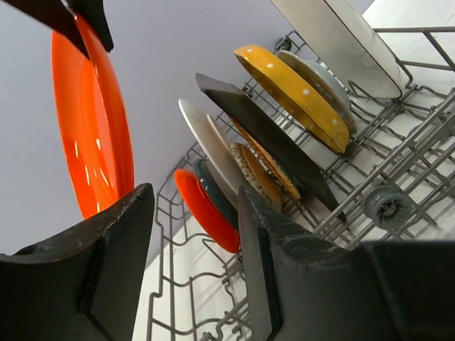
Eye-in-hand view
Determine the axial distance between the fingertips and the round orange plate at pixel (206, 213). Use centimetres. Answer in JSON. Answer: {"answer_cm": 12.9}
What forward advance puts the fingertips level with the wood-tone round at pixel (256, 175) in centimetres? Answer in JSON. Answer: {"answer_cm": 15.3}
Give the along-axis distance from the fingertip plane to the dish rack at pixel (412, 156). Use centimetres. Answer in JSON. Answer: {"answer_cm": 7.3}
